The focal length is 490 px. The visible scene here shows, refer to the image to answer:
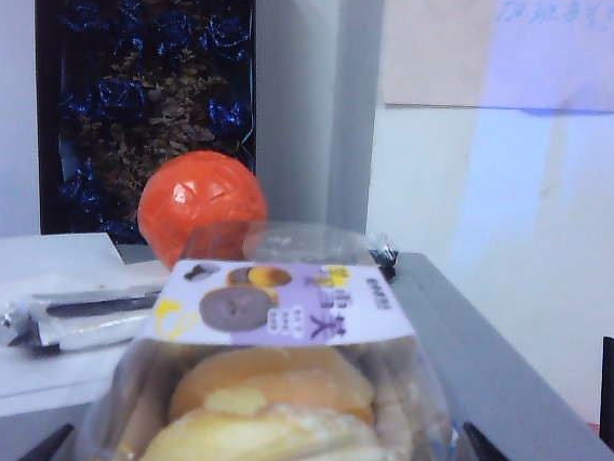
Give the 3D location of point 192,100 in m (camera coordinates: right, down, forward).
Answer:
(-0.127, -0.145, 0.550)

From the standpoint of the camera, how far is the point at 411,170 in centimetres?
51.0

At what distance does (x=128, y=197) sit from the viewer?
20.58 inches

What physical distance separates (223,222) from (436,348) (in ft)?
0.424

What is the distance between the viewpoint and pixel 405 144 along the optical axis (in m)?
0.501

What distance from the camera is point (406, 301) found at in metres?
0.289

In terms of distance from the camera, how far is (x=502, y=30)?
48.6 centimetres

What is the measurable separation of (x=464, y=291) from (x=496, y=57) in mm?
253

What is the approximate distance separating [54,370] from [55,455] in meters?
0.130

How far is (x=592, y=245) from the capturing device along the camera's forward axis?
0.575m

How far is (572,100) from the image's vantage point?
1.702 feet

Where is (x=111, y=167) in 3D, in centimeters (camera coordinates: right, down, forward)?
(-20.7, -6.7, 52.6)

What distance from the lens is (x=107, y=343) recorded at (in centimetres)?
21.7

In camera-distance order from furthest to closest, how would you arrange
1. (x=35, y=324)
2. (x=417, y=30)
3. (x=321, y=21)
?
(x=321, y=21), (x=417, y=30), (x=35, y=324)

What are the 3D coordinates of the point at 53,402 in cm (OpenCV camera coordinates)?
(-9.1, 6.2, 17.9)

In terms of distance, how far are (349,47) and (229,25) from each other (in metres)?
0.142

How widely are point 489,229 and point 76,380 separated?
462 millimetres

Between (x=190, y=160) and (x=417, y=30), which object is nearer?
(x=190, y=160)

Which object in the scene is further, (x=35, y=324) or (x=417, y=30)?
(x=417, y=30)

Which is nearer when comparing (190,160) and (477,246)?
(190,160)

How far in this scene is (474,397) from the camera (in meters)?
0.197

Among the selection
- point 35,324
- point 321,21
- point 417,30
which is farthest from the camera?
point 321,21

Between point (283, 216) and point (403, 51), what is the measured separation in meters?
0.302
